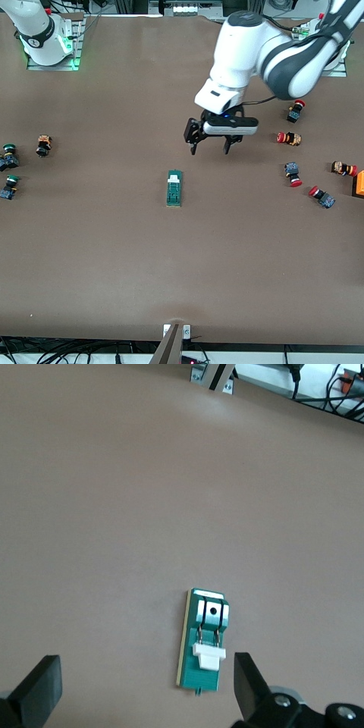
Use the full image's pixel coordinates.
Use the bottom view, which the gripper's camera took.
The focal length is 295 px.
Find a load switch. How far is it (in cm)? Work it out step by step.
Pixel: (205, 640)
Opposite edges: (196, 694), (210, 591)
Size in pixels = sqrt((210 - 196)**2 + (694 - 591)**2) = 104 px
Actual size ~ 12.0 cm
Distance from the camera = focal length * actual size / size in pixels = 295 * 12.0 / 104 = 34.0 cm
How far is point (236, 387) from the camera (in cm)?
52.2
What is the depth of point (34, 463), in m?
0.400
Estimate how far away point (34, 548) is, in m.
0.367
